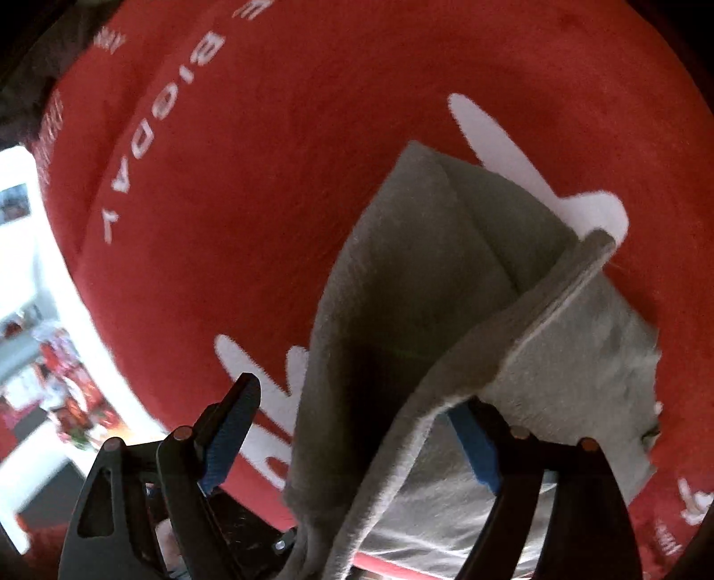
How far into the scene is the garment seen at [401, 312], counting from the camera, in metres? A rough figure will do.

Its depth is about 0.13 metres.

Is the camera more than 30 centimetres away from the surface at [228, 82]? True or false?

false

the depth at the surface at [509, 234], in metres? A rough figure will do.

0.12 metres, roughly.

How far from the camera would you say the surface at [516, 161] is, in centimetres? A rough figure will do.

It's 11 centimetres away.

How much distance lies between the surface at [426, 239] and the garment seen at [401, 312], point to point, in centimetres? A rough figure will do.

Best guess: 4 centimetres.

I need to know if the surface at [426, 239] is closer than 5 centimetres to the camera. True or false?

false

